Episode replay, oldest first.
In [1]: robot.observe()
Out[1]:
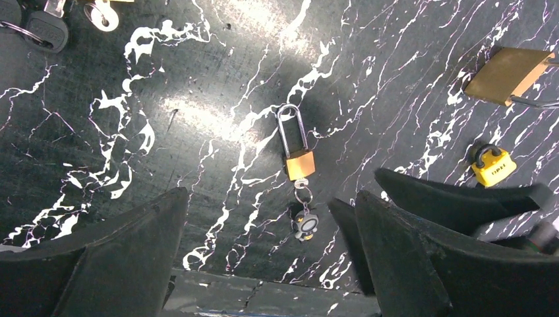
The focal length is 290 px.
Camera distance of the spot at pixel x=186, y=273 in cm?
32.7 cm.

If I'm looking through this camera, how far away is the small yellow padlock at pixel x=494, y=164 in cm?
39.5 cm.

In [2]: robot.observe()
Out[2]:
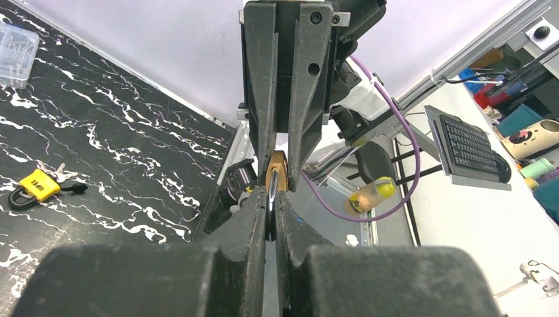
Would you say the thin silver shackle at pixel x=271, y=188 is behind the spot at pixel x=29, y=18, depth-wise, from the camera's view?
No.

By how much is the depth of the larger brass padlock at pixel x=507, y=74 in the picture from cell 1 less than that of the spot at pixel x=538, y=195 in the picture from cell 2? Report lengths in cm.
171.2 cm.

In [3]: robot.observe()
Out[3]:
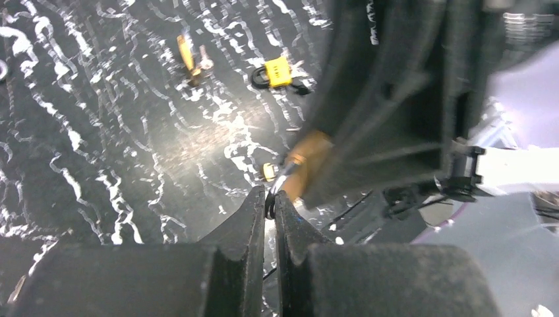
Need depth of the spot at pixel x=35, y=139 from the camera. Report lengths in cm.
40.6 cm.

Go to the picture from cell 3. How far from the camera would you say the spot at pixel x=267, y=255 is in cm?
48.0 cm.

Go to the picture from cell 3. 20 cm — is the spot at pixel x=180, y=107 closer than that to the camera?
No.

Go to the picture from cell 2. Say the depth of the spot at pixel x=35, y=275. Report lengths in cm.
3.2 cm.

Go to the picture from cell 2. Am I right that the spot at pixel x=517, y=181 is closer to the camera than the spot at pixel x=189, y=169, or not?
No.

